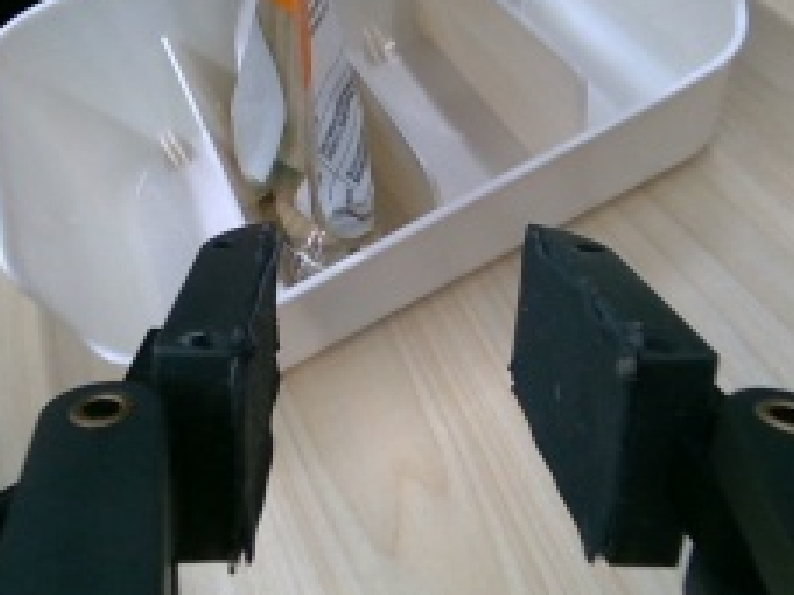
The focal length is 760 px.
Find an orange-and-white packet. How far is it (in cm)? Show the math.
Position in the image: (302, 152)
Edge pixels: (236, 46), (340, 33)
Span in the image = √((340 − 236)² + (46 − 33)²) = 105 px
Real span ≈ 3.3 cm
Depth = focal length × real span ÷ span in the image = 760 × 3.3 ÷ 105 = 23.9 cm
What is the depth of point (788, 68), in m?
0.279
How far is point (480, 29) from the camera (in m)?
0.279
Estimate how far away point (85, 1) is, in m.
0.288
